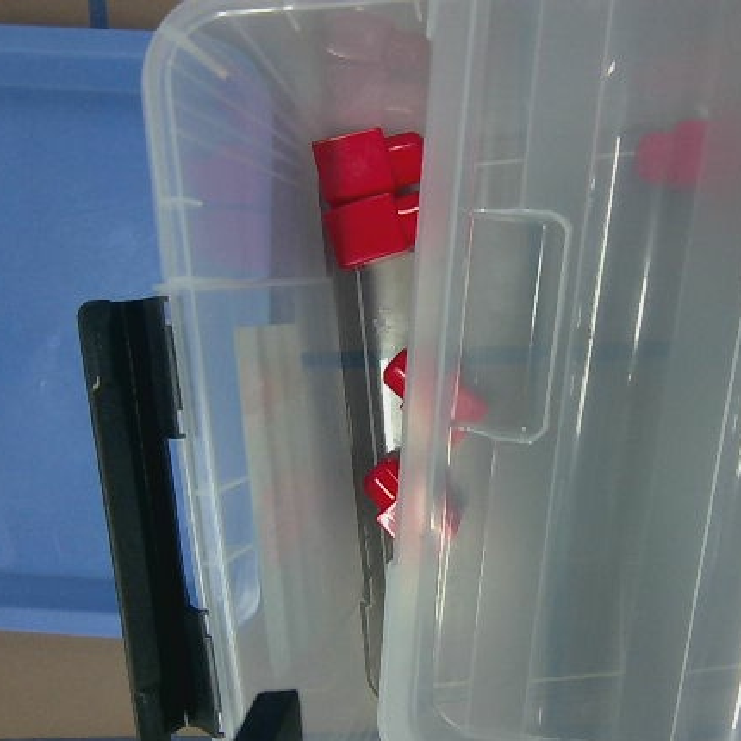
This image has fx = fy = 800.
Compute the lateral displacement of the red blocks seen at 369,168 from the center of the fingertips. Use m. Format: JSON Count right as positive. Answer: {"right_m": -0.070}
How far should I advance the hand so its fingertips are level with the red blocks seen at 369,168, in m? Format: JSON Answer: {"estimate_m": 0.268}
